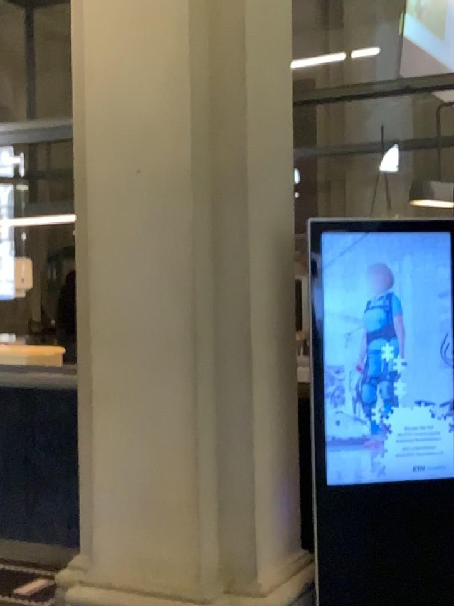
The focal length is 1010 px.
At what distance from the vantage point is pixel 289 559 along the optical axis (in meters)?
4.74

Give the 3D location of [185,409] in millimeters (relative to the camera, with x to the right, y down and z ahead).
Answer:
(-178, 455, 4358)

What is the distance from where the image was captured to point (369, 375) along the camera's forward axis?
4.59 meters

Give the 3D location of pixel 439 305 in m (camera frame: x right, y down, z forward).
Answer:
(0.96, 0.01, 4.68)

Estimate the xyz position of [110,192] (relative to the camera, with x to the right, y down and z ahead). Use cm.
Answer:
(-51, -49, 441)

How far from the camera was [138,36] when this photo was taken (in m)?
4.33

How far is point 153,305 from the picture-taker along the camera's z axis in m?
4.32

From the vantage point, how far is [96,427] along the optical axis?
4512mm

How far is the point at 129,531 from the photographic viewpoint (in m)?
4.44

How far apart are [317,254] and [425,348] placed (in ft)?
2.18

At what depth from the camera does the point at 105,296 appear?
14.6 feet

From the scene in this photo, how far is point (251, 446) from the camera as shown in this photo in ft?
14.5

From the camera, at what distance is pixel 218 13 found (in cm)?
430
